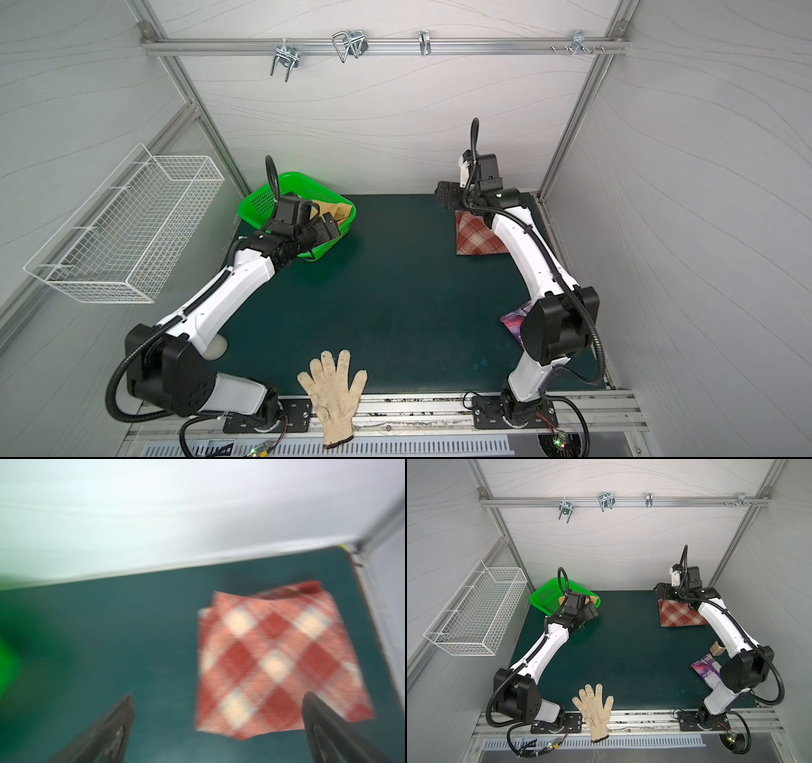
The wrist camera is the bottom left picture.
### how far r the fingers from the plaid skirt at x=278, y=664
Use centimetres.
Around 22.1 centimetres, I'd say.

